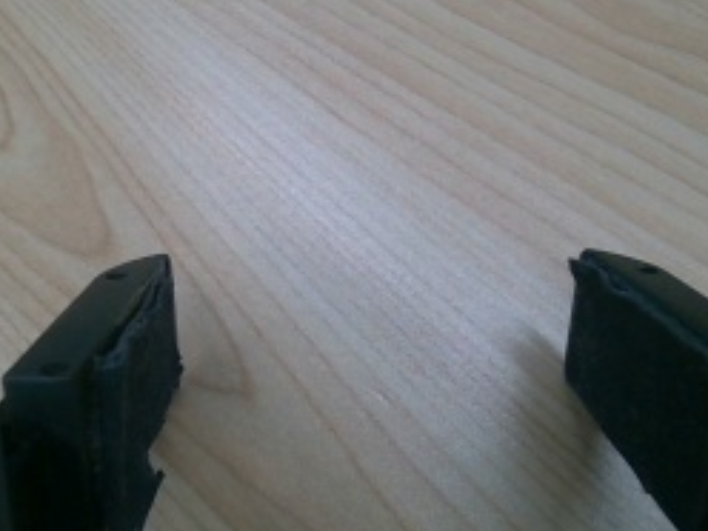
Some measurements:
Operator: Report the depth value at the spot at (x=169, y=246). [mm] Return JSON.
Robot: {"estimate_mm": 118}
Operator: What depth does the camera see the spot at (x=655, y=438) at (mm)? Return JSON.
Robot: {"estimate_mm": 75}
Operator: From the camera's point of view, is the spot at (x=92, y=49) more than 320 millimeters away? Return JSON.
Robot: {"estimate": false}
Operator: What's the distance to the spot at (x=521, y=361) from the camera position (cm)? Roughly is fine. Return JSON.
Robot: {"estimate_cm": 11}
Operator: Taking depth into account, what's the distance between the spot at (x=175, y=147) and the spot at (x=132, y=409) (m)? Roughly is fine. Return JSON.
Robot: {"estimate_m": 0.07}
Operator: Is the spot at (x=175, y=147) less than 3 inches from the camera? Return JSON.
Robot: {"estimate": false}
